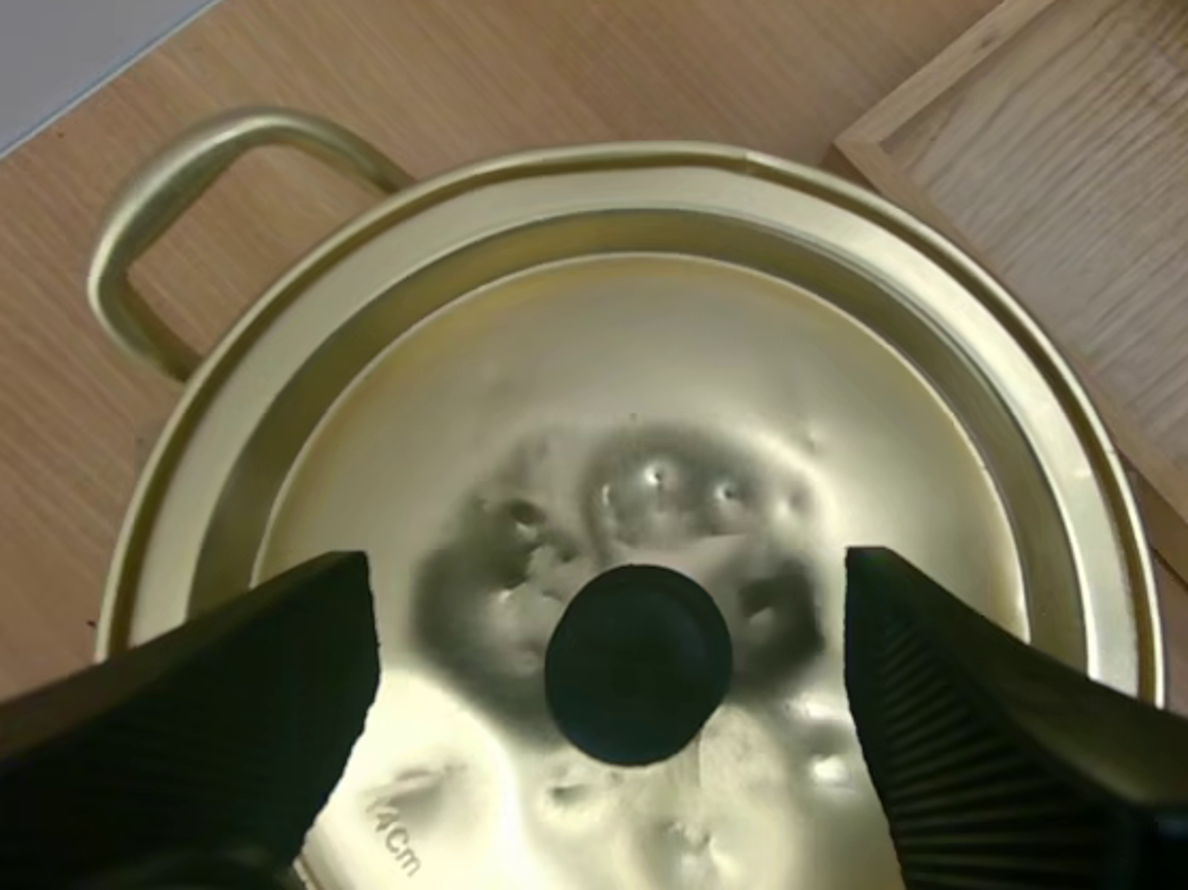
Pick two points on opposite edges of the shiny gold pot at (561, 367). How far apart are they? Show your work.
Actual size ≈ 16.4 cm
Edges: (135, 500), (1131, 500)
Size in the image = 1131 − 135 = 996 px
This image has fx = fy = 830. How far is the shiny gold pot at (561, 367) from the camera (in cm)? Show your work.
Depth = focal length × actual size ÷ size in the image = 830 × 16.4 ÷ 996 = 13.7 cm
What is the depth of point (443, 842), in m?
0.130
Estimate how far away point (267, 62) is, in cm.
22.5
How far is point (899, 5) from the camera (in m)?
0.231
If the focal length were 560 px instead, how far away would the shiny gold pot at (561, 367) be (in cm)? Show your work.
Depth = focal length × actual size ÷ size in the image = 560 × 16.4 ÷ 996 = 9.2 cm
